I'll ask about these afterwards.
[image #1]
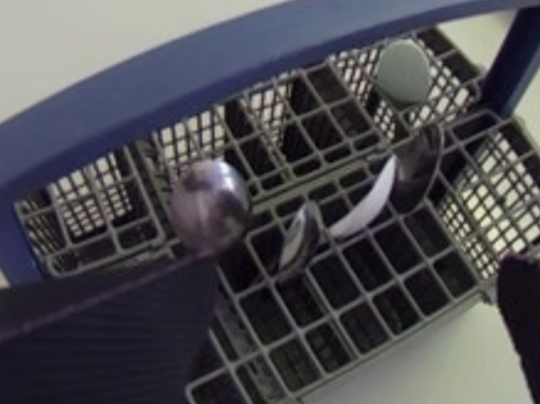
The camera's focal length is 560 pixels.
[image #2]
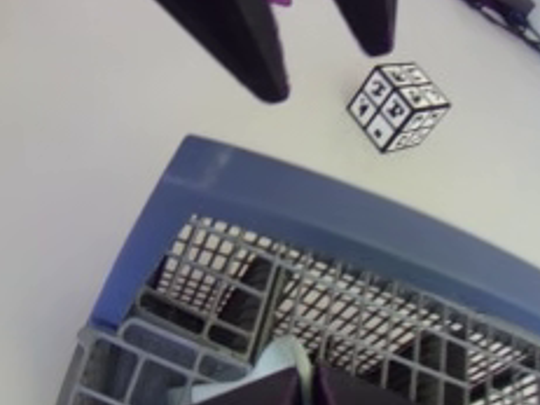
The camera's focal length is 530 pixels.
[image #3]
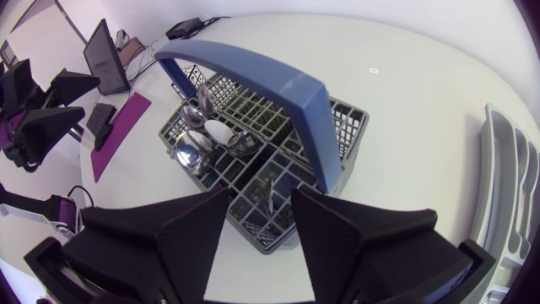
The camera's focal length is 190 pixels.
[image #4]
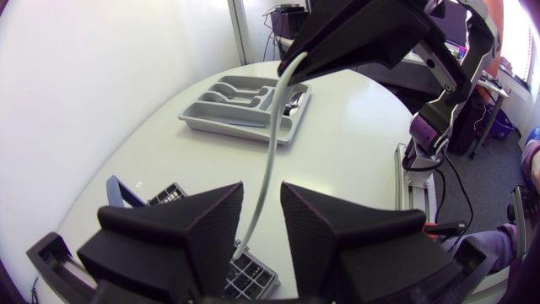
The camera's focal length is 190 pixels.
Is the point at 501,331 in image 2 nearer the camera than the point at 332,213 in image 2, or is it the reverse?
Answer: point at 332,213 in image 2
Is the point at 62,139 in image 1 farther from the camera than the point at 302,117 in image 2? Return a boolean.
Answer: False
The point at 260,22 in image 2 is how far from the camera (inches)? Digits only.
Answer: 4.9
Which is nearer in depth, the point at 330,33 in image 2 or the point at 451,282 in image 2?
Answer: point at 451,282 in image 2
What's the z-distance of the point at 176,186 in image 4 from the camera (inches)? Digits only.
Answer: 10.9
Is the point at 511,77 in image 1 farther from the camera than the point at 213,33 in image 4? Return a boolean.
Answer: False
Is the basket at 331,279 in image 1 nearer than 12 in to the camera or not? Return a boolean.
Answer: True
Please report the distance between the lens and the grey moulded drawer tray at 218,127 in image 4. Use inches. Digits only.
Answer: 19.7
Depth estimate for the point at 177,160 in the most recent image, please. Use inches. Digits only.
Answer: 19.5
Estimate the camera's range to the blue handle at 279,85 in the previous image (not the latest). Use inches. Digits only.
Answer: 2.9
